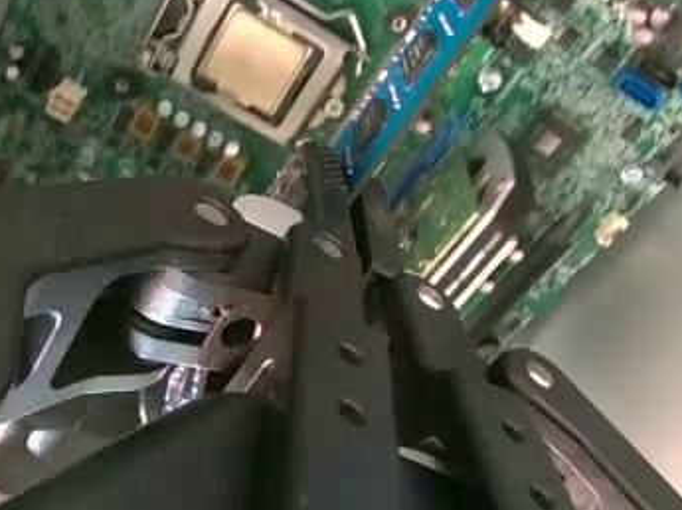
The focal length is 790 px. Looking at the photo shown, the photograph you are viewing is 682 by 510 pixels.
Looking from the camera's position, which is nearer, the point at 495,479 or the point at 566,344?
the point at 495,479

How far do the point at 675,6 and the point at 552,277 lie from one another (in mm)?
112

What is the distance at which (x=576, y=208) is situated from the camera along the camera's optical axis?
30.6 cm

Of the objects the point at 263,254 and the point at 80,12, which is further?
the point at 80,12

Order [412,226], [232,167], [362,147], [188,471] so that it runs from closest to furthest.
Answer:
[188,471], [362,147], [412,226], [232,167]

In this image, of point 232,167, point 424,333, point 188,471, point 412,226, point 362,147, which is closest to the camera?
point 188,471

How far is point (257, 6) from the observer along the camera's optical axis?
271 millimetres

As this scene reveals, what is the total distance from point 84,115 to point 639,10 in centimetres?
20.4

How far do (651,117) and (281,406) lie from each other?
247 mm

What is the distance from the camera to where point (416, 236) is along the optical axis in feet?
0.876

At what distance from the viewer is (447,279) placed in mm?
249

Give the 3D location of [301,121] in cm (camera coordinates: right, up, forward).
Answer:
(-1.5, 5.0, 29.6)

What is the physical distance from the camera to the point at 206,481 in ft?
0.254

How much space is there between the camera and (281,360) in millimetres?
96

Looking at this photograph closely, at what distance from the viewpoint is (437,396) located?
10.6cm

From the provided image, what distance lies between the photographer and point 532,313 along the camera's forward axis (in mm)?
340

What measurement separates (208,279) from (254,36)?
184 millimetres

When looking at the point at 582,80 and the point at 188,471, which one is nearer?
the point at 188,471

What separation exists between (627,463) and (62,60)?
0.251 meters

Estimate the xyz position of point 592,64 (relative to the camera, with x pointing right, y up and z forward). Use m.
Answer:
(0.088, 0.068, 0.284)

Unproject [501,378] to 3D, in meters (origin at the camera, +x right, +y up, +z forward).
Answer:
(0.024, -0.019, 0.122)

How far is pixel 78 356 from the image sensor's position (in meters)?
0.108

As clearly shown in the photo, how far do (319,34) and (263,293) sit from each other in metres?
0.180
